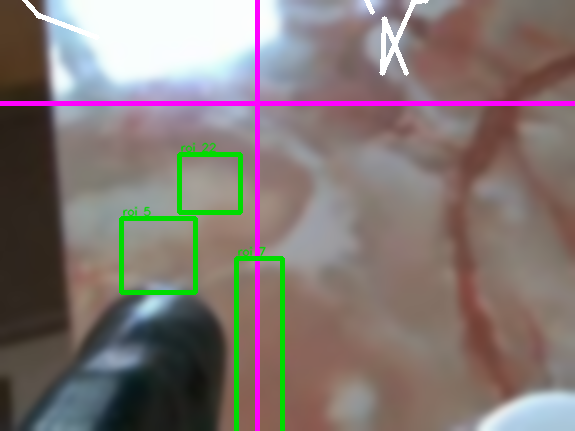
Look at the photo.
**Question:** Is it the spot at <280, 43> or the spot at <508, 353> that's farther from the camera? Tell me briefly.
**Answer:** I think the spot at <280, 43>.

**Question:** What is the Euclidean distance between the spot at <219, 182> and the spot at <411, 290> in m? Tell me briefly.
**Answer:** Roughly 0.086 m.

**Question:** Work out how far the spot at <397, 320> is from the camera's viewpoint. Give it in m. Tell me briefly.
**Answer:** 0.257 m or so.

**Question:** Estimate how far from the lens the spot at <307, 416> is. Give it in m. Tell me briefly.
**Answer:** It's about 0.242 m away.

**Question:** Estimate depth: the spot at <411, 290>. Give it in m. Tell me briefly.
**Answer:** 0.263 m.

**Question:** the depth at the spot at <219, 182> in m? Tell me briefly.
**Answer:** About 0.304 m.

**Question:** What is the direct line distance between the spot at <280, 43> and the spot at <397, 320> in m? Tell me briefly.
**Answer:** approx 0.146 m

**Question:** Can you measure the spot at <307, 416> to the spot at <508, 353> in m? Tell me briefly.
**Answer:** Close to 0.068 m.

